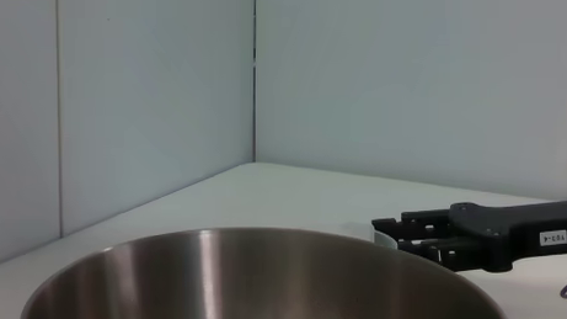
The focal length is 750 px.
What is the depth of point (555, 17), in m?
0.844
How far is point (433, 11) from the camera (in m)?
0.911
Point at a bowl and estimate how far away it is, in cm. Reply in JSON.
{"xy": [266, 304], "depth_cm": 44.0}
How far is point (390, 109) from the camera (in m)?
0.950
